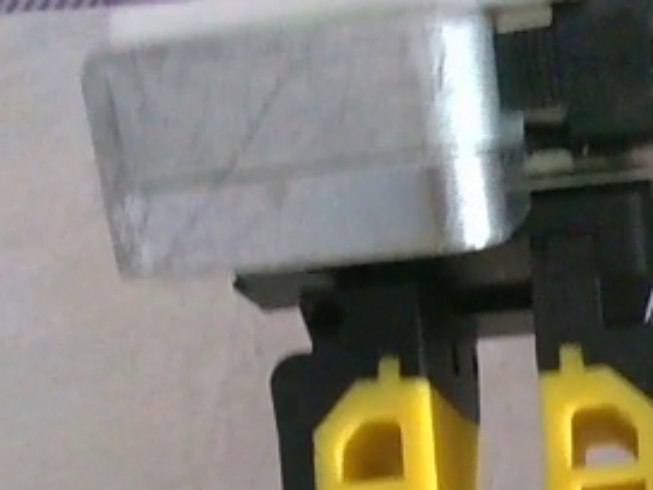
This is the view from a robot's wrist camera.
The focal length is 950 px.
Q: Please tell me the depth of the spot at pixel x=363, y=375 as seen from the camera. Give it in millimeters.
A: 157 millimeters
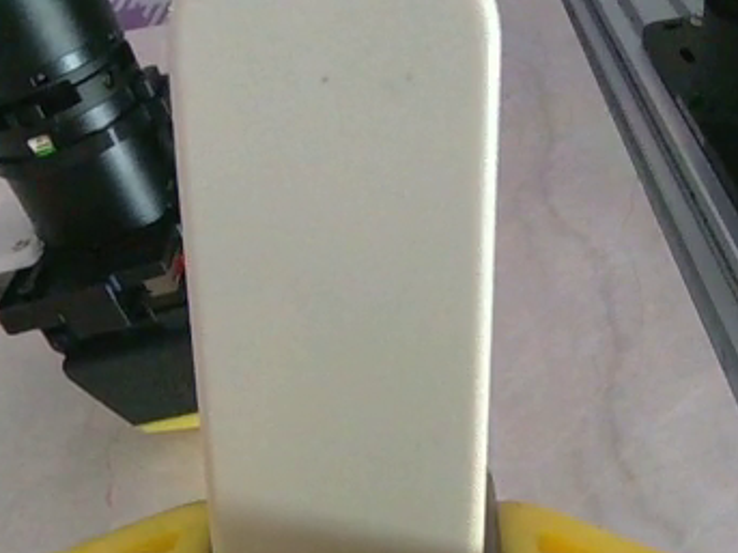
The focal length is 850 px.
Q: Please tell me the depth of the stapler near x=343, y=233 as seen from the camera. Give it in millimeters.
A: 65 millimeters
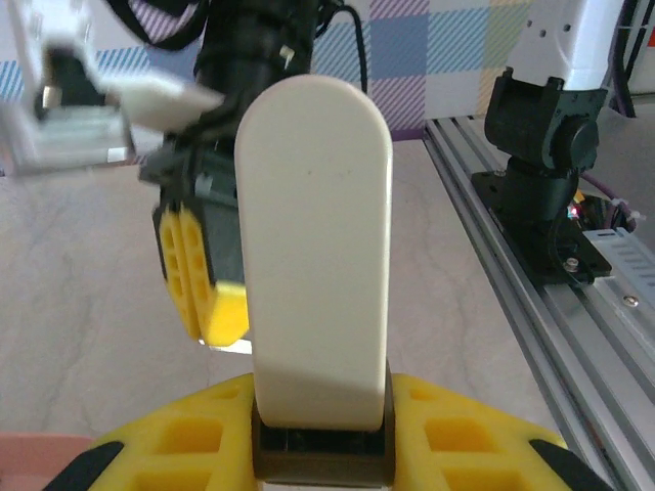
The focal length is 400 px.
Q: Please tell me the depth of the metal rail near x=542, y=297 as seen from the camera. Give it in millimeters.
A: 349 millimeters
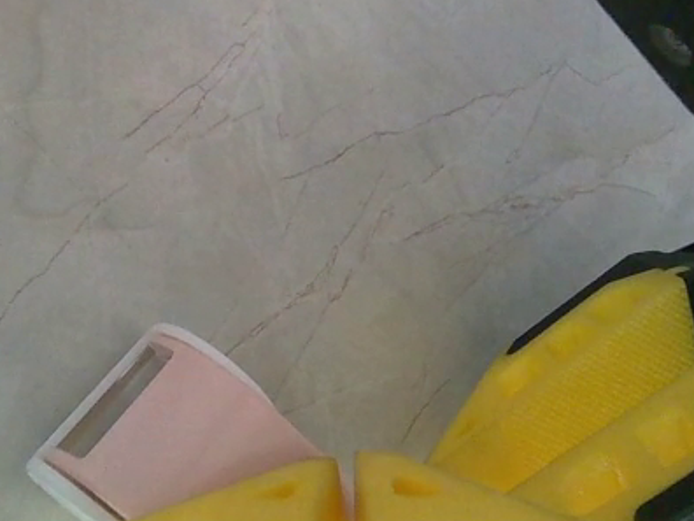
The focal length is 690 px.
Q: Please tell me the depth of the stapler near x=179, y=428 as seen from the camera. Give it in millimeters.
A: 89 millimeters
